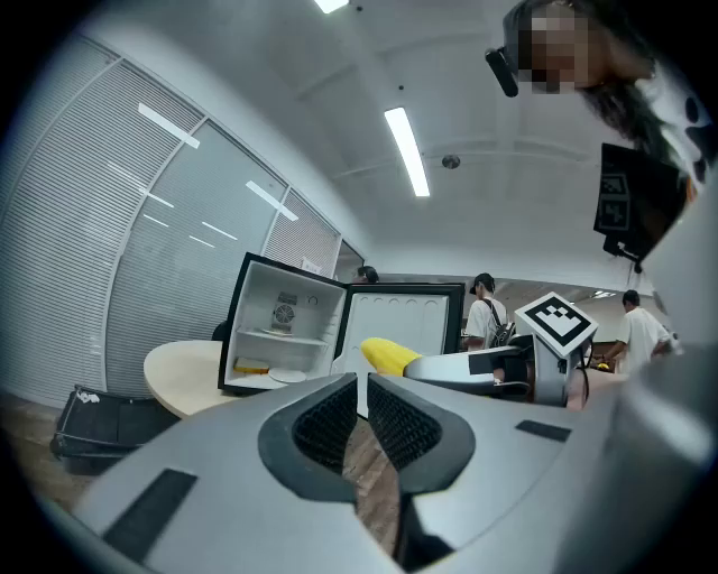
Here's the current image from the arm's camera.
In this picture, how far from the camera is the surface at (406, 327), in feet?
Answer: 1.6ft
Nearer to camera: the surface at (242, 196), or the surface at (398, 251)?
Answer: the surface at (242, 196)
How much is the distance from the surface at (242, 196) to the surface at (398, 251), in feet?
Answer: 8.5ft
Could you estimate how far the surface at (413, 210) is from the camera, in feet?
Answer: 10.3ft
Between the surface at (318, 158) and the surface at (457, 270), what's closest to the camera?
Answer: the surface at (318, 158)
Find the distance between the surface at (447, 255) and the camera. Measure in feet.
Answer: 8.5ft
